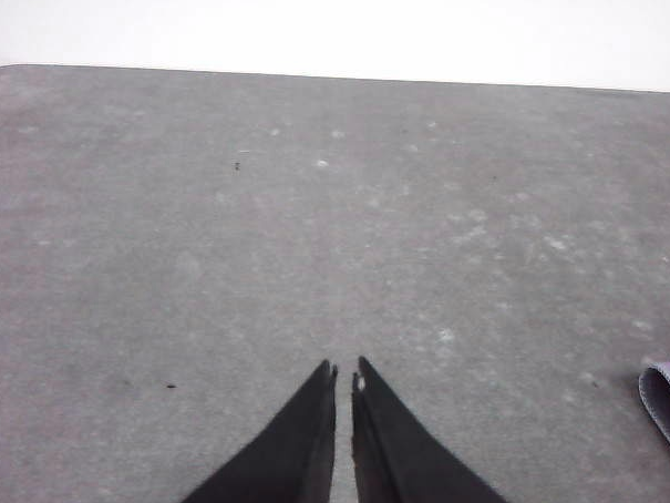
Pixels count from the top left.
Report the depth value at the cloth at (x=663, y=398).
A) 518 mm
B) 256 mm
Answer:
B)
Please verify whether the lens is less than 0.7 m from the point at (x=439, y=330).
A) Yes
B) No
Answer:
A)
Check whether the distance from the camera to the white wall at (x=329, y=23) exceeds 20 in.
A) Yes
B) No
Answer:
A)
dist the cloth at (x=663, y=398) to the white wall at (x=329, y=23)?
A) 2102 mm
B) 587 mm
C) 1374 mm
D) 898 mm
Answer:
B)
